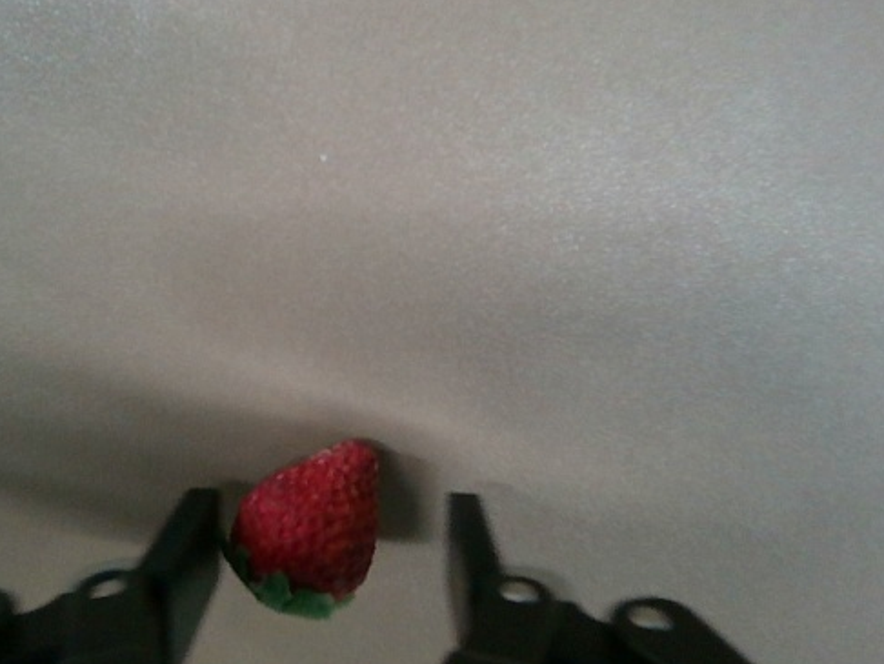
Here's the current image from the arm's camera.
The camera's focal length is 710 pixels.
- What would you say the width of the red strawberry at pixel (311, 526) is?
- about 3.0 cm
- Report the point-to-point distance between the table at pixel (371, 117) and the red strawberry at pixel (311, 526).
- about 8.4 cm
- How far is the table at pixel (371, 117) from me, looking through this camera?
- about 14.5 cm
